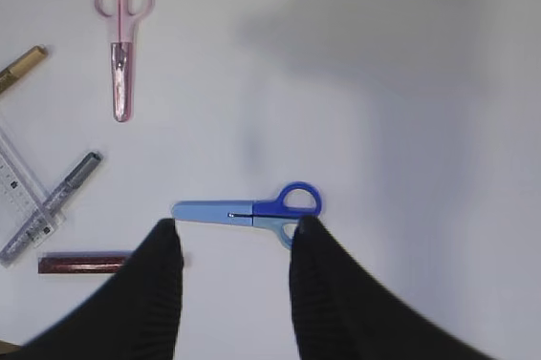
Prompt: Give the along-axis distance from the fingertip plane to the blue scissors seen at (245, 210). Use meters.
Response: The approach-axis offset between the TCP and the blue scissors seen at (245, 210) is 0.221 m.

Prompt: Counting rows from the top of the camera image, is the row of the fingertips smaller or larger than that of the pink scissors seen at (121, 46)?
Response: The row number is larger for the fingertips.

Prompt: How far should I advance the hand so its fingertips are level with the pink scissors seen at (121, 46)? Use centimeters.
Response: To be level with the pink scissors seen at (121, 46), the gripper must still advance 30.8 cm.

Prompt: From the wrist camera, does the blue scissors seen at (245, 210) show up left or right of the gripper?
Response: Relative to my fingers, the blue scissors seen at (245, 210) is on my right.

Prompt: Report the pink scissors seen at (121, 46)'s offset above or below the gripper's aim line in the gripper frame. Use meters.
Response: In the gripper's frame, the vertical correction needed to align with the pink scissors seen at (121, 46) is 0.029 m down.

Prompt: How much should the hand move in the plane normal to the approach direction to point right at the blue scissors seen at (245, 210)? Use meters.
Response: To center the blue scissors seen at (245, 210) on the tool axis, the gripper moves 0.014 m to the right and 0.144 m down.

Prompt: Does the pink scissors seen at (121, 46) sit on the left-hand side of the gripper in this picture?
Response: yes

